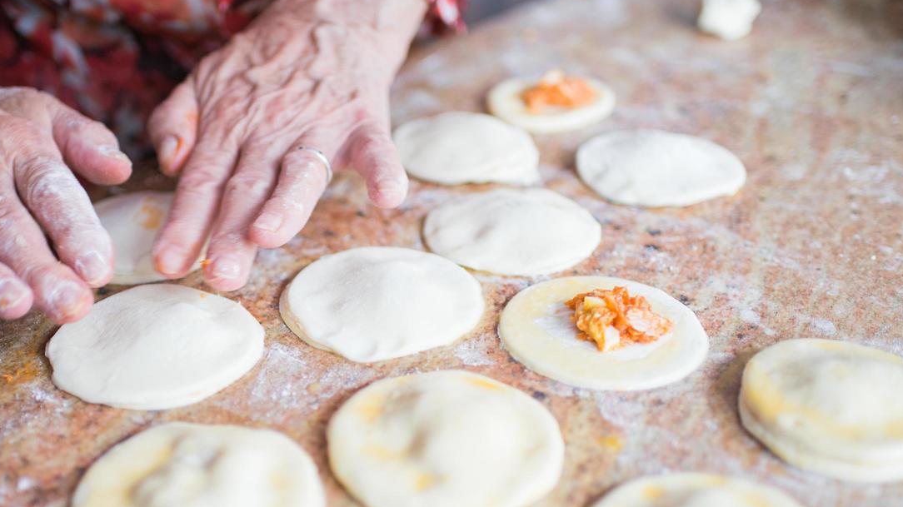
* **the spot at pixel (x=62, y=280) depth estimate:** 19.3 inches
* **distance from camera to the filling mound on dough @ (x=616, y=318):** 19.7 inches
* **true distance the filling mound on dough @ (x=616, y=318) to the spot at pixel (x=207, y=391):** 6.5 inches
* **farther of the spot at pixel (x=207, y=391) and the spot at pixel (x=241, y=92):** the spot at pixel (x=241, y=92)
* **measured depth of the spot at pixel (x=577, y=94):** 26.6 inches
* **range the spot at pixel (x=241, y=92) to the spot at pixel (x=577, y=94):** 7.6 inches
